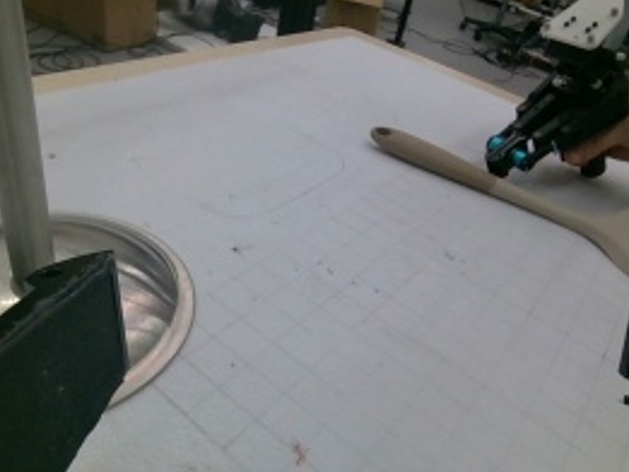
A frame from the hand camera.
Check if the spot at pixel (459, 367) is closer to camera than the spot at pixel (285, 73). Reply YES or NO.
YES
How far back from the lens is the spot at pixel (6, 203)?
21.7 cm
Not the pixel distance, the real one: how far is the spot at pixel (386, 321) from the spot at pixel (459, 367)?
4.6 cm
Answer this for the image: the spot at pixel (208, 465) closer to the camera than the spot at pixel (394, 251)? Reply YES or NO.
YES
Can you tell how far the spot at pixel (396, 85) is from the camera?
63.8 cm
